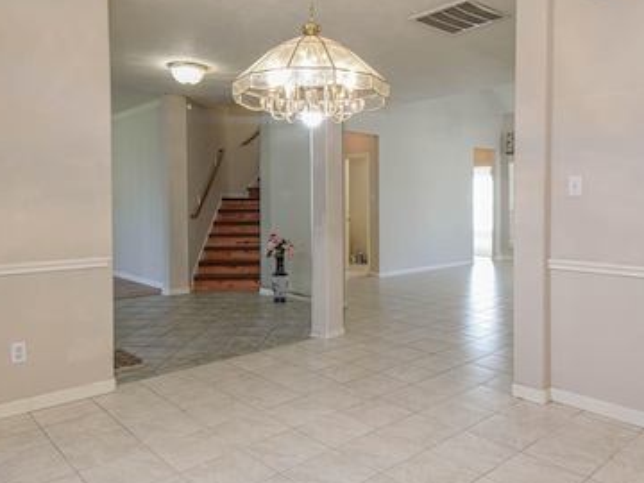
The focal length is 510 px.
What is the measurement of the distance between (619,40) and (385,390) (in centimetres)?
258

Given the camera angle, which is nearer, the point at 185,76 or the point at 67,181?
the point at 67,181

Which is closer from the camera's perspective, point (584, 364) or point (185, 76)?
point (584, 364)

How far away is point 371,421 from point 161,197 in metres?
5.35

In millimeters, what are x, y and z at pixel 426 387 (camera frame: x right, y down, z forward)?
(727, 994, 3504)

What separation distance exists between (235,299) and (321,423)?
13.2 feet

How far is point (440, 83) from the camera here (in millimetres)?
6074

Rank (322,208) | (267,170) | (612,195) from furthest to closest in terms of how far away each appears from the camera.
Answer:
1. (267,170)
2. (322,208)
3. (612,195)

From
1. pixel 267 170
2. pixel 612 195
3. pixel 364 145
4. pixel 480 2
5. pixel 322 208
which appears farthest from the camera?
pixel 364 145

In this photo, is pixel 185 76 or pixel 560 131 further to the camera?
pixel 185 76

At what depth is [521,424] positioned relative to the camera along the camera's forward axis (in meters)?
2.89

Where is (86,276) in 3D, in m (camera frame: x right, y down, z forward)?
(-1.50, 0.22, 3.39)

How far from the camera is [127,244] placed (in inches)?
337

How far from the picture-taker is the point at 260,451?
8.74ft

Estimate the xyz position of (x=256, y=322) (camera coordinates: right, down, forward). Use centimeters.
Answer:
(-67, 85, 549)

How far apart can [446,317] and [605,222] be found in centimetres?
285

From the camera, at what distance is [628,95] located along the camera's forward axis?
2.74 metres

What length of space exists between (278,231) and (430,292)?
7.47 feet

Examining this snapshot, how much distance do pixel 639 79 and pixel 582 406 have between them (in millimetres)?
1942

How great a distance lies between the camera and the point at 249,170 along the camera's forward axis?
998cm

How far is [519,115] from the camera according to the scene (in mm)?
3207

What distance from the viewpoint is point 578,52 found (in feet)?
9.60

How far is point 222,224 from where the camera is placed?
884 centimetres
